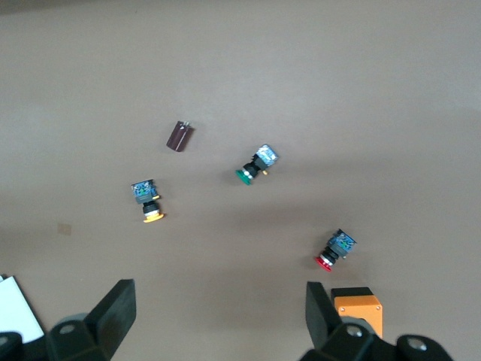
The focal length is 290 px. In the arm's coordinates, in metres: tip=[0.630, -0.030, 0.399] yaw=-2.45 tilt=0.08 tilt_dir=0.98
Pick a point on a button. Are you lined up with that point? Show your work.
Button: at (148, 201)
Spot straight below the gripper: (250, 184)
Offset right in the picture ≈ -0.195 m
Offset up in the picture ≈ -0.030 m
Picture right, in the arm's axes = (cos(yaw), sin(yaw)) = (cos(-2.45), sin(-2.45)) = (-0.770, -0.638)
Picture up, in the arm's axes = (-sin(yaw), cos(yaw)) = (0.638, -0.770)
Move = offset right × picture right + offset up × picture up = -0.195 × (-0.770, -0.638) + (-0.030) × (0.638, -0.770) = (0.131, 0.148) m
Goal = tip + move = (0.630, -0.030) + (0.131, 0.148) = (0.761, 0.118) m
Distance to move = √(0.131² + 0.148²) = 0.198 m
Lined up (within 0.02 m)? 0.198 ≥ 0.02, so no
